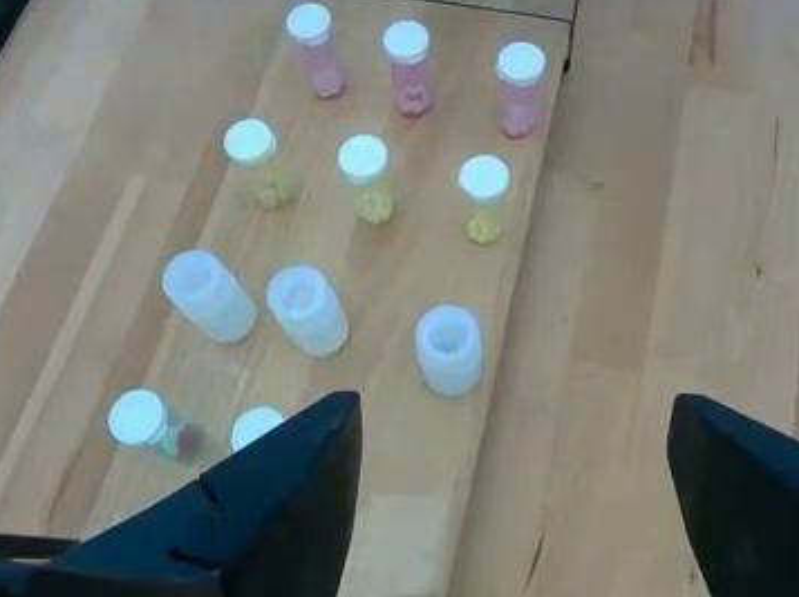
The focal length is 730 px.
The width of the white bottle seen at (202, 285) is 3.1 centimetres.
